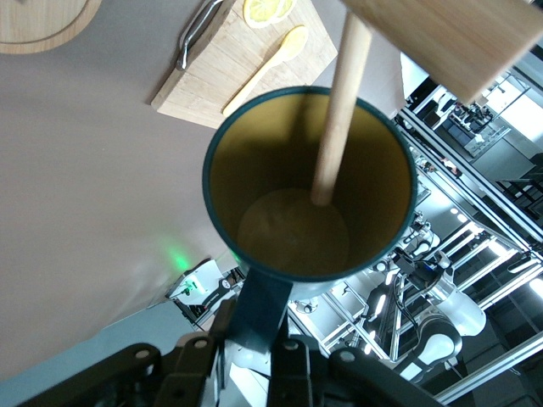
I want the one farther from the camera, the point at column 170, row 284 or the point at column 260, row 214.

the point at column 170, row 284

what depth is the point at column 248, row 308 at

12.2 centimetres

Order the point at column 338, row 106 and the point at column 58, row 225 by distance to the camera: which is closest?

the point at column 338, row 106

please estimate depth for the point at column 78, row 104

35.1 centimetres

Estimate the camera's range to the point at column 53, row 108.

33.5 centimetres

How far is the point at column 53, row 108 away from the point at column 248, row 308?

33.4 centimetres

